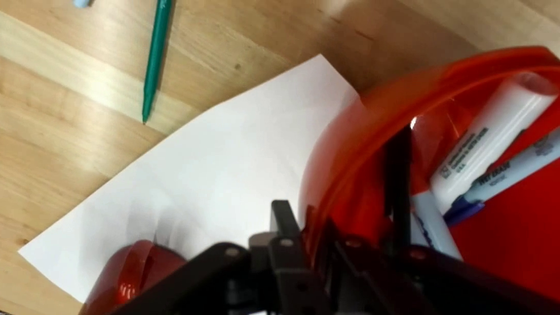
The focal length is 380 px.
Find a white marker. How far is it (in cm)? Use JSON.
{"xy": [524, 95], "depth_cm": 12.8}
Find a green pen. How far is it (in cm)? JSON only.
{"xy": [161, 19], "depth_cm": 20.9}
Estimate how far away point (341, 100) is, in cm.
22.3
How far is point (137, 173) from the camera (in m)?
0.27
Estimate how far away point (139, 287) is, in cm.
24.7
